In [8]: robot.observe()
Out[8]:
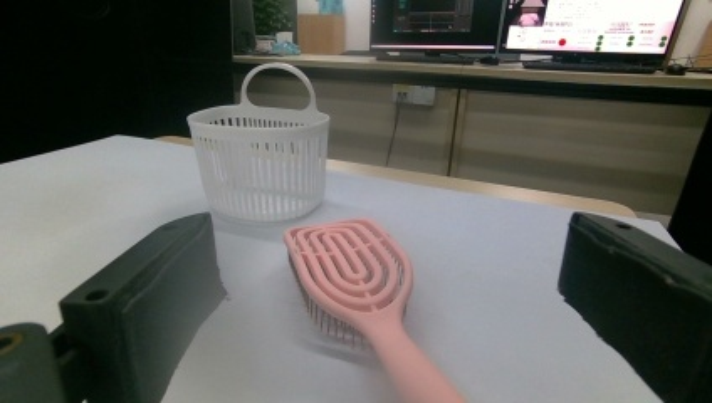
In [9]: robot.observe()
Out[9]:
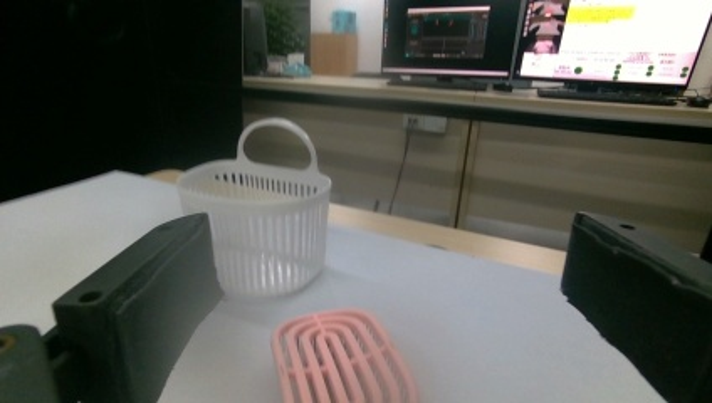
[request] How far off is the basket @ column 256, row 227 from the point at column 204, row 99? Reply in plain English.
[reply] The estimated distance from the basket @ column 256, row 227 to the point at column 204, row 99 is 132.4 centimetres.
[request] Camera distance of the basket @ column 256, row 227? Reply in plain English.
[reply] In camera coordinates, the basket @ column 256, row 227 has a depth of 28.8 centimetres.
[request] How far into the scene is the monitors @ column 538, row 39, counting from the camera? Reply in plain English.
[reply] The z-distance from the camera to the monitors @ column 538, row 39 is 149.8 centimetres.
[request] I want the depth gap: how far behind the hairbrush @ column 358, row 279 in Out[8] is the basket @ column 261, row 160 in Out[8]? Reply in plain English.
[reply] Compared with the hairbrush @ column 358, row 279 in Out[8], the basket @ column 261, row 160 in Out[8] is farther from the lens by 10.1 centimetres.
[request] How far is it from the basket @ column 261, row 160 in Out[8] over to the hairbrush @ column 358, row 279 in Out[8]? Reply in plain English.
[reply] The real-world distance between the basket @ column 261, row 160 in Out[8] and the hairbrush @ column 358, row 279 in Out[8] is approximately 15.7 centimetres.
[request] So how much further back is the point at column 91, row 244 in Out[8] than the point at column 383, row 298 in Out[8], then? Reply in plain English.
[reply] Depth-wise, the point at column 91, row 244 in Out[8] exceeds the point at column 383, row 298 in Out[8] by 10.4 centimetres.
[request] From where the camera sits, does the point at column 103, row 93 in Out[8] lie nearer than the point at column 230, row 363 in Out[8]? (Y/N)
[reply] N
